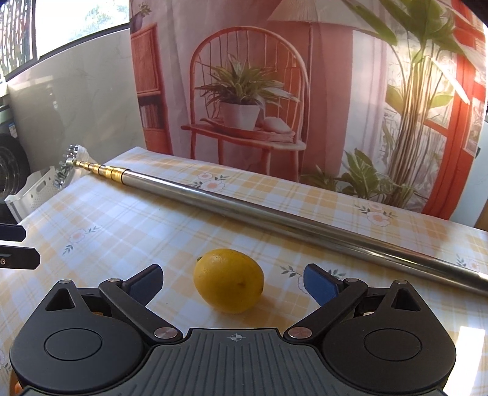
The lemon has a width of 61 millimetres.
The depth of the lemon is 170 millimetres.
